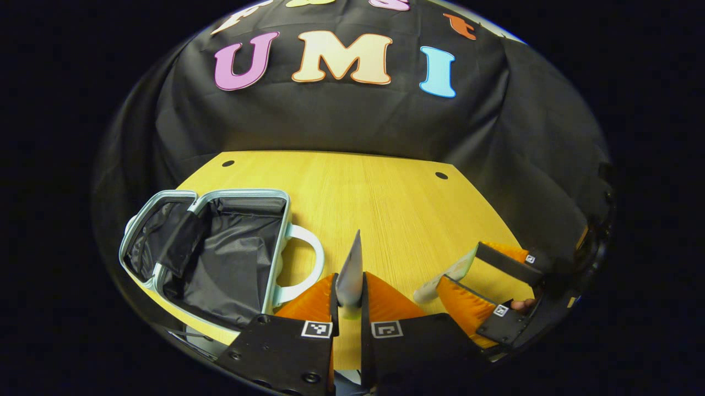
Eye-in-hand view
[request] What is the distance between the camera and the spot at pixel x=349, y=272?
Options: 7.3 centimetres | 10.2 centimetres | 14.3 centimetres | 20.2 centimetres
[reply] 10.2 centimetres
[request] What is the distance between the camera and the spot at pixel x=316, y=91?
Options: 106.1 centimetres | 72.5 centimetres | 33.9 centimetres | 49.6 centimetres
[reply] 49.6 centimetres
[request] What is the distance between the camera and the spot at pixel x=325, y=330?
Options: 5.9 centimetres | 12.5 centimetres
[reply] 5.9 centimetres
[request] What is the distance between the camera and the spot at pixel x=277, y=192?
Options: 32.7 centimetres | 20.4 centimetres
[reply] 32.7 centimetres
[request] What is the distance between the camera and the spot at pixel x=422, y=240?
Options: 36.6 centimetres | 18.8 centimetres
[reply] 36.6 centimetres
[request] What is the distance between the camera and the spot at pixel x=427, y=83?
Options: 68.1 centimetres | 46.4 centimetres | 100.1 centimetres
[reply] 46.4 centimetres
